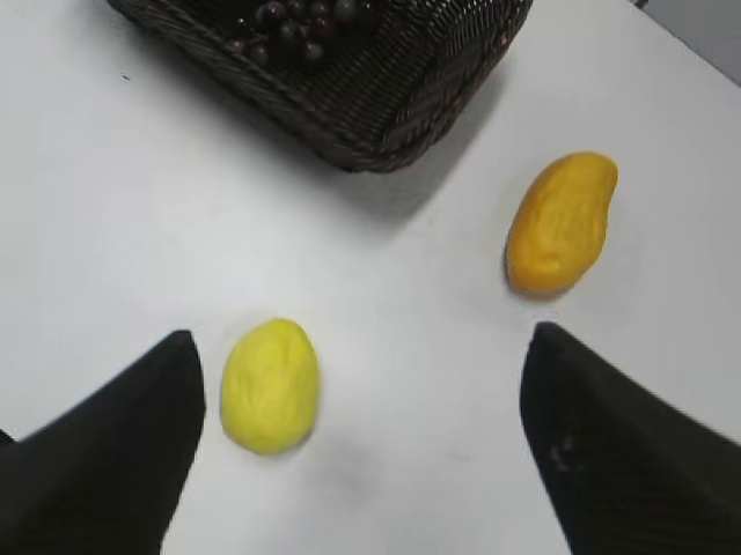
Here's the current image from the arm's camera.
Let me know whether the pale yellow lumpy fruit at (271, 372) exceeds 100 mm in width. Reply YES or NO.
NO
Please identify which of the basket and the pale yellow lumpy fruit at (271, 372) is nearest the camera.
The pale yellow lumpy fruit is closest.
